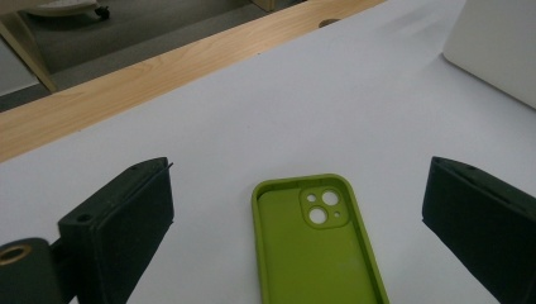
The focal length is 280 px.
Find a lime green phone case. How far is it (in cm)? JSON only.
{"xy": [315, 256], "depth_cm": 18.5}
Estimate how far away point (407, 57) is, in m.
0.320
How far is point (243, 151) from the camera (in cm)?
24.0
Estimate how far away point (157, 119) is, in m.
0.261
